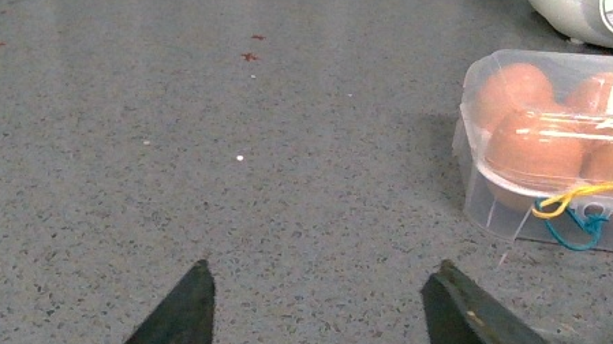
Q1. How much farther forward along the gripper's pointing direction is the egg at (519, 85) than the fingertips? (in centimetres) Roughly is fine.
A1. Around 19 centimetres forward.

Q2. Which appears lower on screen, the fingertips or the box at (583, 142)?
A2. The fingertips are lower in the camera image.

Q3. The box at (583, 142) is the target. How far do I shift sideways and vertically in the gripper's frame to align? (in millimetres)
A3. Shift 138 millimetres to the right and 47 millimetres down.

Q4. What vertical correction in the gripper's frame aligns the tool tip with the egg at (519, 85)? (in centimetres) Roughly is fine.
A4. The up/down move of the end effector in its own frame that lines it up with the egg at (519, 85) is 4 centimetres down.

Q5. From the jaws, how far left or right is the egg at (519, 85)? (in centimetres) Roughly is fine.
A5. My estimate is 12 centimetres to the right.

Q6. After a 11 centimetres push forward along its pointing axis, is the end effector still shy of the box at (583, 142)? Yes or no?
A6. yes

